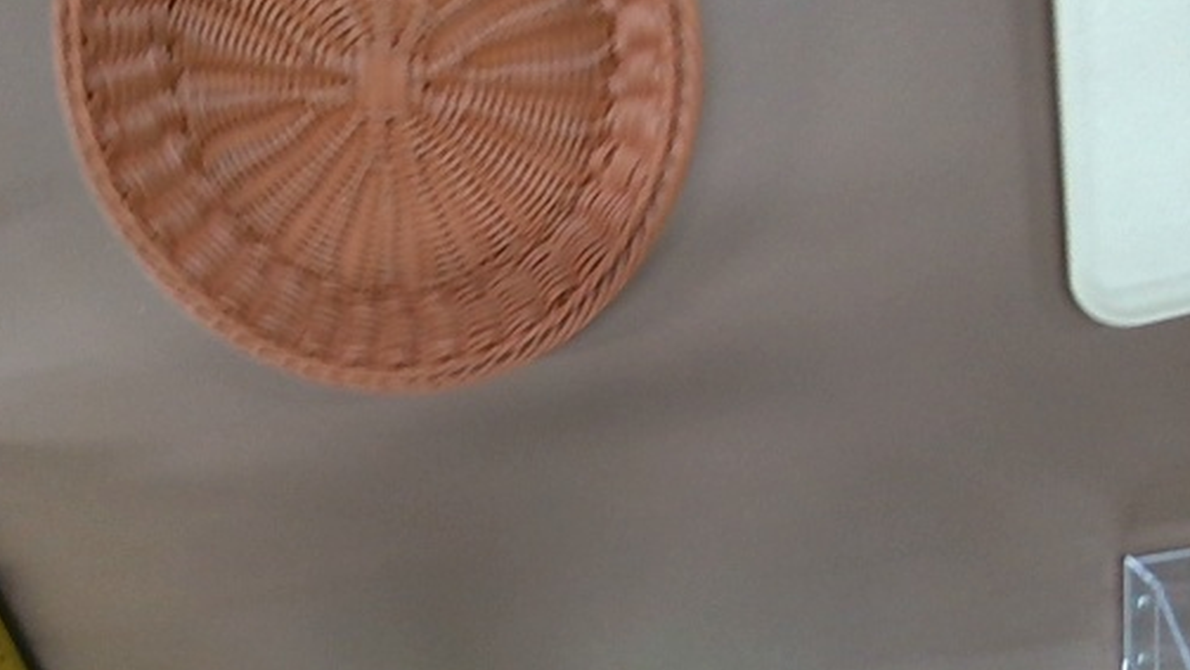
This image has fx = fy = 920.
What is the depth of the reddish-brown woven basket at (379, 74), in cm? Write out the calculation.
True size ~ 28.9 cm
Edges: (69, 113), (696, 113)
Apparent size = 696 - 69 = 627 px
Distance = focal length * true size / apparent size = 920 * 28.9 / 627 = 42.4 cm
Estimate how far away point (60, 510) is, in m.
0.578
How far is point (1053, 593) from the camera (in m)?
0.553
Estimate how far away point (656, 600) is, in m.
0.574
